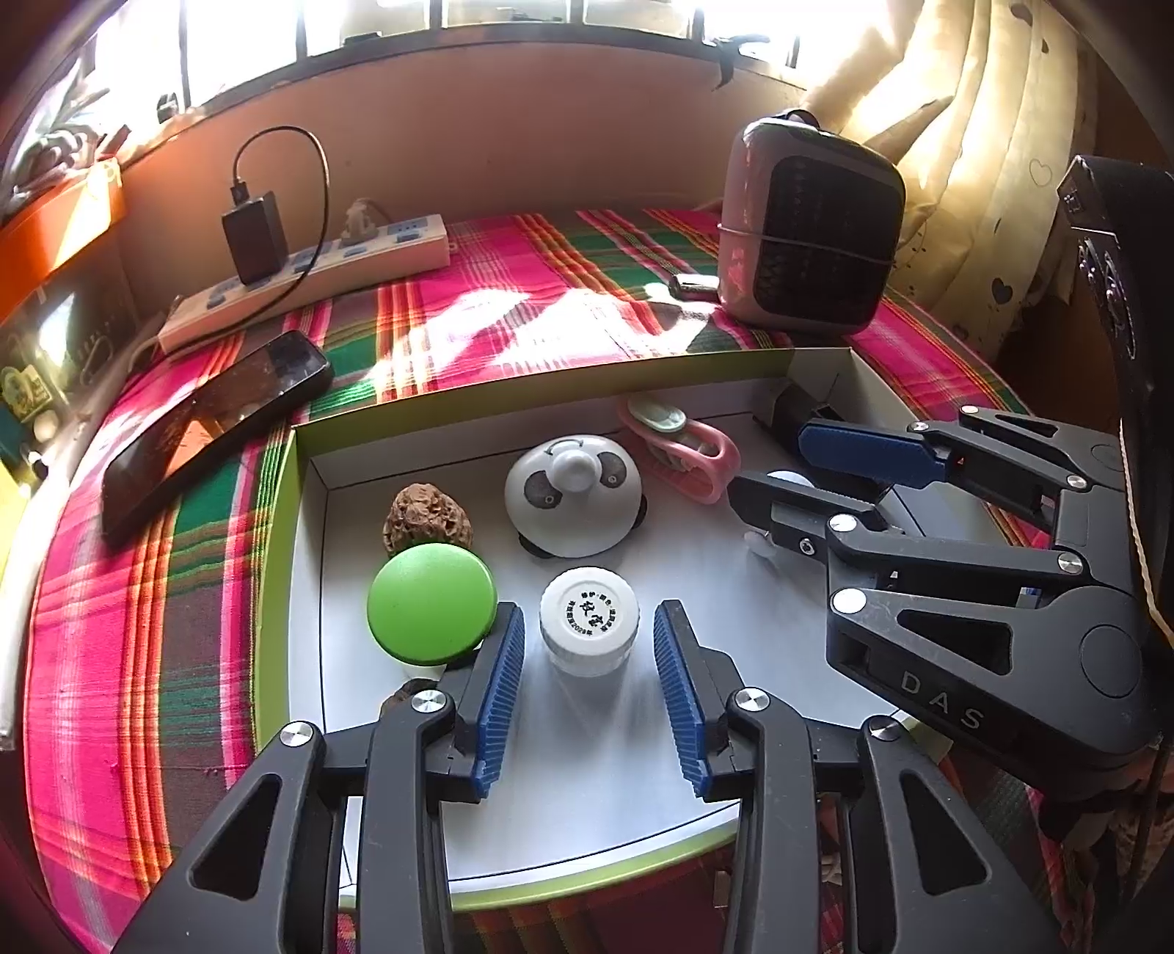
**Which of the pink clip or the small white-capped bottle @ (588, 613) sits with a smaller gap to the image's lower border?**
The small white-capped bottle

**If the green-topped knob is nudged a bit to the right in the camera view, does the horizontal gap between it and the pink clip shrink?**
Yes

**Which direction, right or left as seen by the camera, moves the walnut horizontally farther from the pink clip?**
Left

